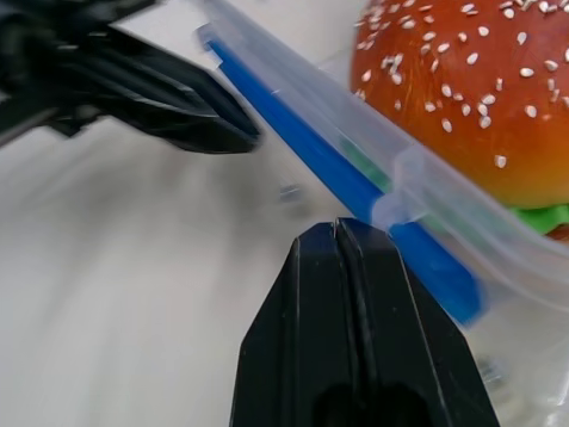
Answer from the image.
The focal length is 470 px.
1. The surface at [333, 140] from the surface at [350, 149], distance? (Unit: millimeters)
8 mm
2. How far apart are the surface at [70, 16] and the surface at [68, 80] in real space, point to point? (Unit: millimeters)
22 mm
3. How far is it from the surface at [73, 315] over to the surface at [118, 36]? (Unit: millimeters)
121 mm
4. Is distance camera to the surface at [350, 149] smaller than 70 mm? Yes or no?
no
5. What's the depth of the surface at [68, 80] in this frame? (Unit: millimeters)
171 mm
